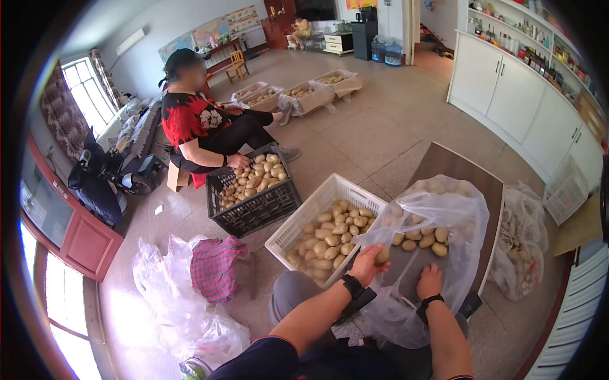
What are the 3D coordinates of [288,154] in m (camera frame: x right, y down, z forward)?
(-0.227, -0.335, 1.431)

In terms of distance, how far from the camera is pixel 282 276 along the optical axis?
50.1 centimetres

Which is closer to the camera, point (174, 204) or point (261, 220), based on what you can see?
point (261, 220)

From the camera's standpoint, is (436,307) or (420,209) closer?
(436,307)

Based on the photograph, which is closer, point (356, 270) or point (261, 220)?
point (356, 270)

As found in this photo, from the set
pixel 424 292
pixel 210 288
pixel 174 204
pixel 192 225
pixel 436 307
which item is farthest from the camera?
pixel 174 204

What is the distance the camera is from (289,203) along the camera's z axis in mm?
1101

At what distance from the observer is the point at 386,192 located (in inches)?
46.37

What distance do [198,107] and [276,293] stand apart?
963mm

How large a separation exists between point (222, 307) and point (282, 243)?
53.5cm

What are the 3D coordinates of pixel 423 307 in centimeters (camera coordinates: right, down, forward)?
(31.9, 33.0, 46.2)

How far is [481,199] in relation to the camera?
543 mm

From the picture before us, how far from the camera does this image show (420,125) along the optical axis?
147.7 centimetres

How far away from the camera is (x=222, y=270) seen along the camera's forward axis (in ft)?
2.503

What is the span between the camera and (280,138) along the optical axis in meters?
1.617

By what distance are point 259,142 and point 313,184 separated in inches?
17.77

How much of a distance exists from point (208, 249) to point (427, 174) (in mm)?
1163

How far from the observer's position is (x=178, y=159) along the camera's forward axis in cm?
93.4

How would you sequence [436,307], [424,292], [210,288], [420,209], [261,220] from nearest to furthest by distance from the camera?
[436,307] → [424,292] → [420,209] → [210,288] → [261,220]

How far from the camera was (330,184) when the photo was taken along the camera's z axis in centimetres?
98.1

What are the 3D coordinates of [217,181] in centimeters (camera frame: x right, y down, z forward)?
(-65.8, -11.5, 114.6)

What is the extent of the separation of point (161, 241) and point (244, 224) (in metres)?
0.851

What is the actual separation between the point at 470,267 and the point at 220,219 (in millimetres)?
1150
